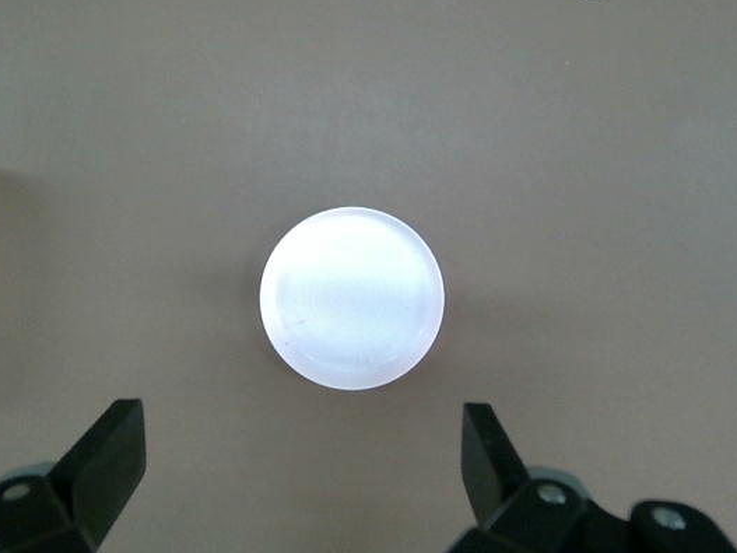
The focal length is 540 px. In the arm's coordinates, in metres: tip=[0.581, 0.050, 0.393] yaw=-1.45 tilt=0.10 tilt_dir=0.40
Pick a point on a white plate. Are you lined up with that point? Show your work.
White plate: at (351, 286)
Spot straight below the gripper: (342, 272)
Error right in the image ≈ 0.009 m
Error up in the image ≈ -0.014 m
Image right, in the arm's axes = (cos(yaw), sin(yaw)) = (cos(-1.45), sin(-1.45)) = (0.121, -0.993)
Image up, in the arm's axes = (-sin(yaw), cos(yaw)) = (0.993, 0.121)
Move = error right × image right + error up × image up = 0.009 × (0.121, -0.993) + (-0.014) × (0.993, 0.121) = (-0.013, -0.011) m
Target = tip + move = (0.581, 0.050) + (-0.013, -0.011) = (0.568, 0.039) m
Distance to move = √((-0.013)² + (-0.011)²) = 0.017 m
Lined up (within 0.02 m)? 0.017 < 0.02, so yes
